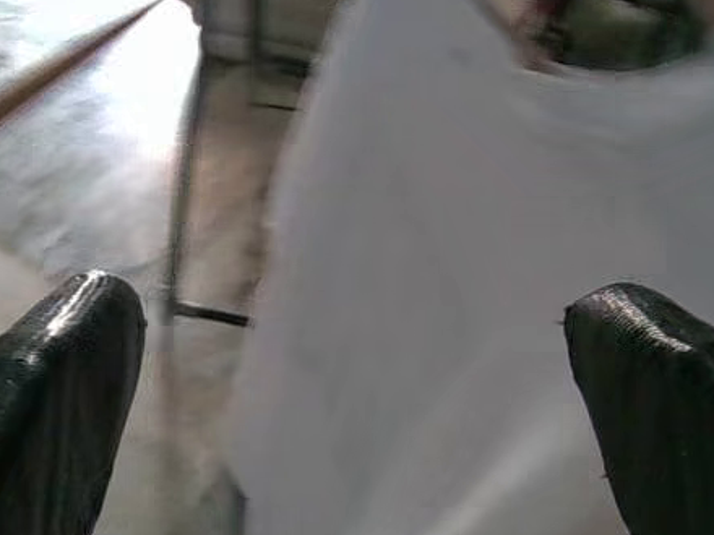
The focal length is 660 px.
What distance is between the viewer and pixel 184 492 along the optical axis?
0.808 m

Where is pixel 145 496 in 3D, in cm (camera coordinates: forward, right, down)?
(79.4, -26.6, 28.9)

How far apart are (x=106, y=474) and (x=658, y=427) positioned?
0.072 metres

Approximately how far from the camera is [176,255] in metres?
0.852

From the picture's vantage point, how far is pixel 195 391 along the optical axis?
2.818 feet

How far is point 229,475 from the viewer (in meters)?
0.827

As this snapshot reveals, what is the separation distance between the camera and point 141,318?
103 millimetres

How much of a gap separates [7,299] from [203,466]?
14.50 inches

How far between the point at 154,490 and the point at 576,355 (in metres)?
0.802

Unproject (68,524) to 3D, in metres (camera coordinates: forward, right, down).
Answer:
(0.072, -0.033, 0.030)

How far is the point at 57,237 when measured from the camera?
38.15 inches

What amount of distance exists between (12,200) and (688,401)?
1.109 meters

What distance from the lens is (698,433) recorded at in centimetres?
7.4

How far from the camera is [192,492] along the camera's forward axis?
31.91 inches

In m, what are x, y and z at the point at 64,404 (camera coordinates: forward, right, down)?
(0.068, -0.032, 0.015)

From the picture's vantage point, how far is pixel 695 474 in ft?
0.246

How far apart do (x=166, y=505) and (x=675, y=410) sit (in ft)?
2.689

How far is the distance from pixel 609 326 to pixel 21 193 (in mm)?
1099
